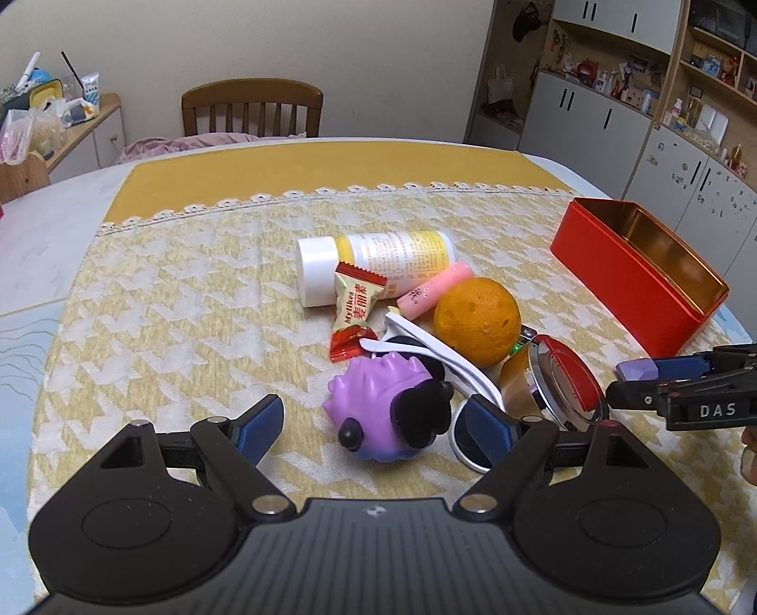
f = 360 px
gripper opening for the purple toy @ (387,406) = 1.9 inches
